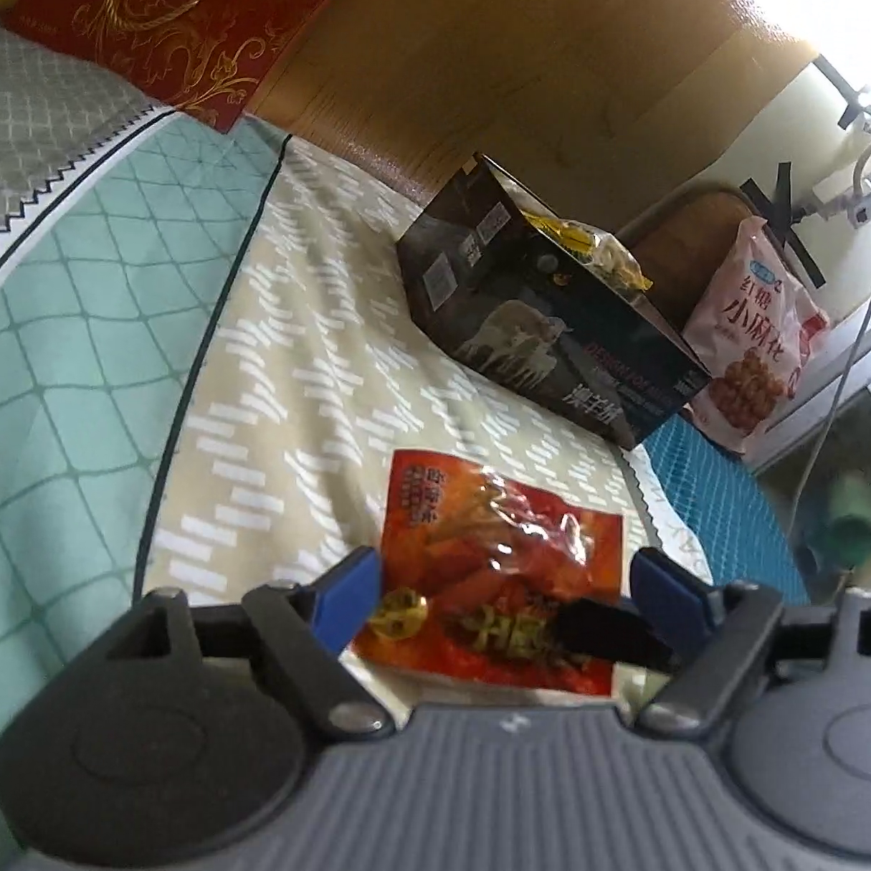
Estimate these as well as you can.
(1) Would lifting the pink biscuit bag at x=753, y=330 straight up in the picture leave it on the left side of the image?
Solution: No.
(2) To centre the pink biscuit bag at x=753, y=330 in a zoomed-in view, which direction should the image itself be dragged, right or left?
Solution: Left.
